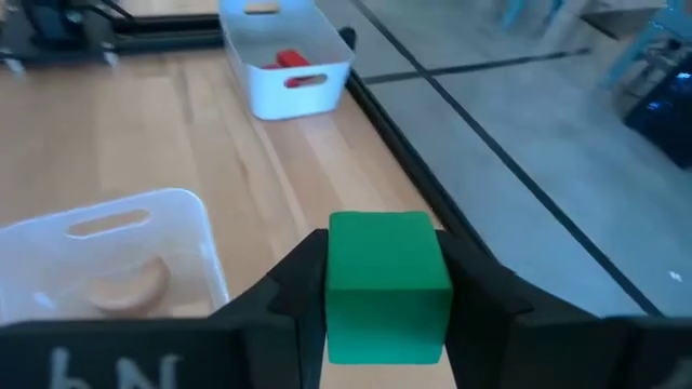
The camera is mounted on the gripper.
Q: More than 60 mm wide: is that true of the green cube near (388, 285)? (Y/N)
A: N.
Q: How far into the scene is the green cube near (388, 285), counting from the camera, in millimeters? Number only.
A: 82
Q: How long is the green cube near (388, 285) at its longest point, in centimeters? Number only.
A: 4.1
